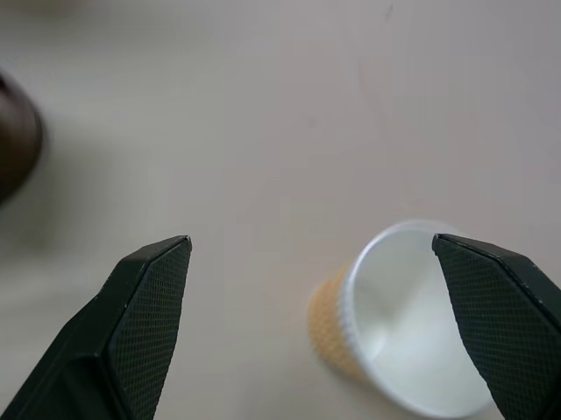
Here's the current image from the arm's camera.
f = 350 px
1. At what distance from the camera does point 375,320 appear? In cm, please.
22.6 centimetres from the camera.
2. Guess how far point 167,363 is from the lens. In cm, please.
8.0 centimetres, roughly.
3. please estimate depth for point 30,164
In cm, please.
The camera is 19.3 centimetres from point 30,164.
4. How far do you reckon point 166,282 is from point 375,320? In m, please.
I get 0.180 metres.
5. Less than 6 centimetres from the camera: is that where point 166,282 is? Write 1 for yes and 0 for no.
0
